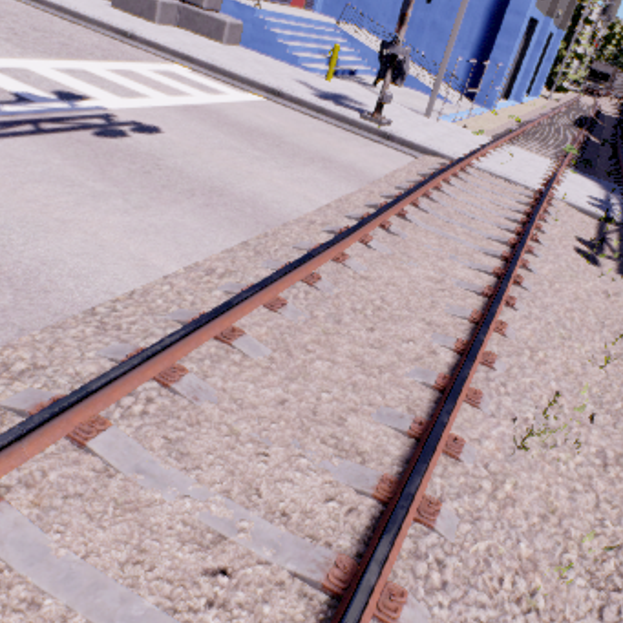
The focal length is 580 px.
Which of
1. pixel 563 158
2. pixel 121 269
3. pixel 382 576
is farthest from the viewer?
pixel 563 158

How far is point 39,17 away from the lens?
1657 centimetres

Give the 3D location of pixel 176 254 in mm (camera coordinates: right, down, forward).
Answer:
(-1459, -651, 6673)

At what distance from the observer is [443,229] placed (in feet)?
30.6

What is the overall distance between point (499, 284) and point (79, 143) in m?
6.42

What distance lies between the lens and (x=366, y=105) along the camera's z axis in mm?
17227

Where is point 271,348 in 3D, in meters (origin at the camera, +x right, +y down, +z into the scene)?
(-0.32, 0.31, 5.25)

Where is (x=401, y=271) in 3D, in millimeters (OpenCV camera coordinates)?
(1181, -532, 7410)

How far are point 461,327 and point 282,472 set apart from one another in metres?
3.23

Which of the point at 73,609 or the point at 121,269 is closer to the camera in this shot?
the point at 73,609

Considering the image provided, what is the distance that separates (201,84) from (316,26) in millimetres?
11722

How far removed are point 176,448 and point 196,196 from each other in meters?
5.02

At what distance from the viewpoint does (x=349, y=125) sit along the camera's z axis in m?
14.9

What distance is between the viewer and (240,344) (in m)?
5.10

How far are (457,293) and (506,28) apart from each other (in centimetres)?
2255

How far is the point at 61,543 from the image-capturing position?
3.25 metres

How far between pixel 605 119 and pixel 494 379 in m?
47.1

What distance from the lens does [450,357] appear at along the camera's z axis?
5.83 m

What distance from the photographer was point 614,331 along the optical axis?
7.75 m

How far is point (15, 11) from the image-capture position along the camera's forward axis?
16333mm

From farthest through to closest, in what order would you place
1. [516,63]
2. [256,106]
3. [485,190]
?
[516,63]
[256,106]
[485,190]

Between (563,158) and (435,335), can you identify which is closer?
(435,335)
